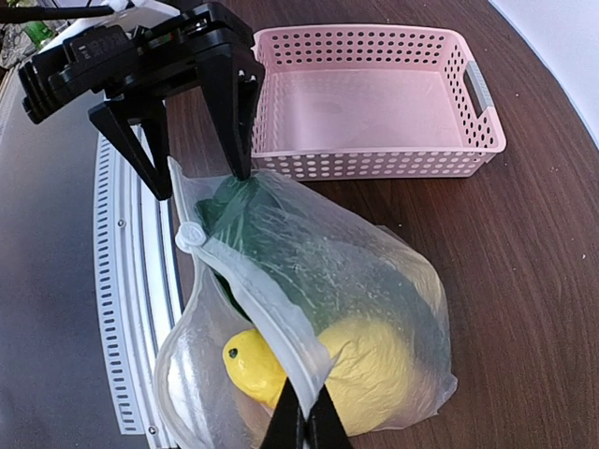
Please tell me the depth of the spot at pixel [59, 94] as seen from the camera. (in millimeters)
Roughly 83 mm.

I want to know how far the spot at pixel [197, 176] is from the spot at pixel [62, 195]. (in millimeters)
They're about 255 mm apart.

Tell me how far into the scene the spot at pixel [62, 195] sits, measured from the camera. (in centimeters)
Depth: 41.4 cm.

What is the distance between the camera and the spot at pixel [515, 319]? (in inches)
About 12.4 in.

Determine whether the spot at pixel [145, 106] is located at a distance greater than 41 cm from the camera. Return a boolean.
false

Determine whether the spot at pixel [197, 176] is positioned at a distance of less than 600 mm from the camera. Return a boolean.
true

